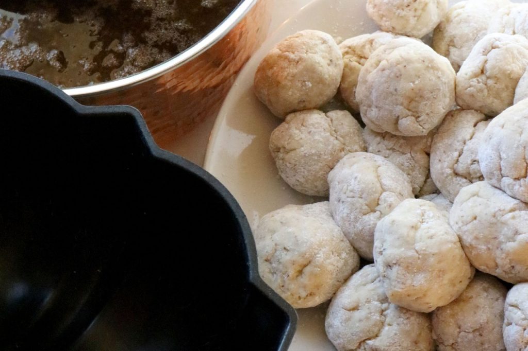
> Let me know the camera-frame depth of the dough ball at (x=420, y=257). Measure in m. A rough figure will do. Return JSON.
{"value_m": 0.31}
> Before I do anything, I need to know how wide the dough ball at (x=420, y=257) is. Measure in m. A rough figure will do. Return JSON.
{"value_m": 0.04}
